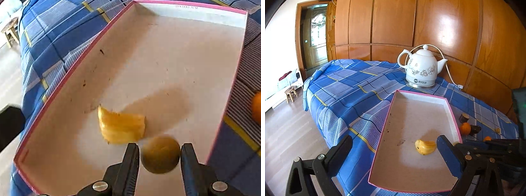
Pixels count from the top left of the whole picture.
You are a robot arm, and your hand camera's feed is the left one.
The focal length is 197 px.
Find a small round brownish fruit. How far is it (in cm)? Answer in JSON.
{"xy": [161, 154], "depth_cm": 11.1}
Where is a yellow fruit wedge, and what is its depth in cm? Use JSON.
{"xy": [120, 125], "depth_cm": 17.4}
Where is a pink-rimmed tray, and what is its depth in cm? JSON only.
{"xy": [195, 70], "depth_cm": 22.5}
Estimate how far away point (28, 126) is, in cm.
23.5
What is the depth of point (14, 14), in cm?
152.3
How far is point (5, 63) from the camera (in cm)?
152.3
